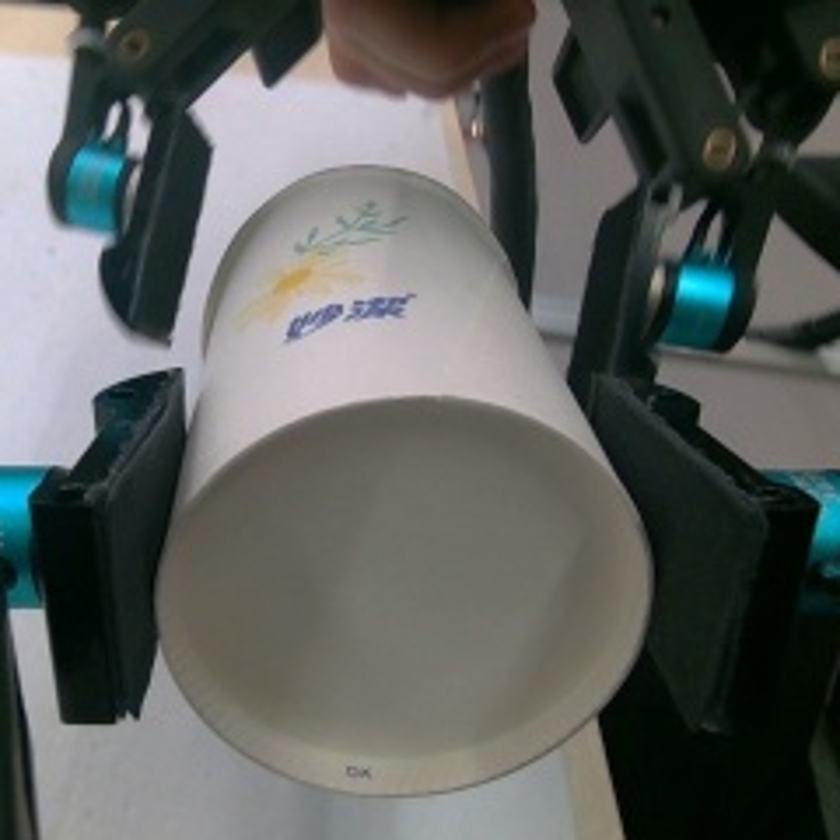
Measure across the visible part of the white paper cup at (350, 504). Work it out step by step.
Real size ≈ 5.0 cm
Edge pixels: (160, 603), (568, 393)
Apparent size = √((568 − 160)² + (603 − 393)²) = 459 px
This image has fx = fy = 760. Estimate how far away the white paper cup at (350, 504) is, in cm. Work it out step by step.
Depth = focal length × real size / apparent size = 760 × 5.0 / 459 = 8.3 cm
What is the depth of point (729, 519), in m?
0.073
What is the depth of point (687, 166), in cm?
11.8
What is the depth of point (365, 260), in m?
0.098
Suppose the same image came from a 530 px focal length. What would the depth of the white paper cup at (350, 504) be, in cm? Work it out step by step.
Depth = focal length × real size / apparent size = 530 × 5.0 / 459 = 5.8 cm
